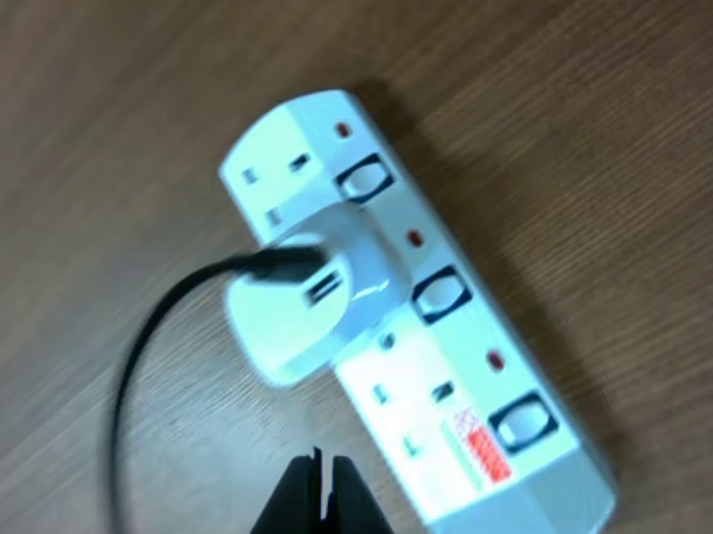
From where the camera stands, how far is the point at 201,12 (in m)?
0.280

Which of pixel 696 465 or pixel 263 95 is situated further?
pixel 263 95

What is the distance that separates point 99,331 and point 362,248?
0.207 metres

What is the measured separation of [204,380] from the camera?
0.925 ft

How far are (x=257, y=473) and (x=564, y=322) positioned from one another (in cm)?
16.2

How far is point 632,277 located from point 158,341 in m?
0.230

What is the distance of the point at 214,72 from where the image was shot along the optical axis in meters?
0.277

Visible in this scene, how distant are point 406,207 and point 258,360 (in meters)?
0.081

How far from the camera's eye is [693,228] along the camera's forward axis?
0.193 meters

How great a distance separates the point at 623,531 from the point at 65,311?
311mm

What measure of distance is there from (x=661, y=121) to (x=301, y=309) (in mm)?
140

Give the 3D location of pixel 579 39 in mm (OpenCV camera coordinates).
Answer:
(81, -83, 207)

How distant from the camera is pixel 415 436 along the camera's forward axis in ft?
0.684

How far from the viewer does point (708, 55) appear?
0.191 m

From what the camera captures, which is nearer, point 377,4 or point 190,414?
point 377,4

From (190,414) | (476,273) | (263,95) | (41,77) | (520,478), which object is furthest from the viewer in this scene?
(41,77)

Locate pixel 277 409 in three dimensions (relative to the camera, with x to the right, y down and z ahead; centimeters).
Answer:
(-3.8, 6.9, 26.3)

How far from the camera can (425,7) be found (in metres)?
0.231

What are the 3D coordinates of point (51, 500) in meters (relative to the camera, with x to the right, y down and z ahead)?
(-0.195, 0.150, 0.336)

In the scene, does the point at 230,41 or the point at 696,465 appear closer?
the point at 696,465

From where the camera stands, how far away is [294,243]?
0.191 metres

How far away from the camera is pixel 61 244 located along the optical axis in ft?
1.075

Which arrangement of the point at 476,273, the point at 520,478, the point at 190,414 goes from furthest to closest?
the point at 190,414 → the point at 476,273 → the point at 520,478
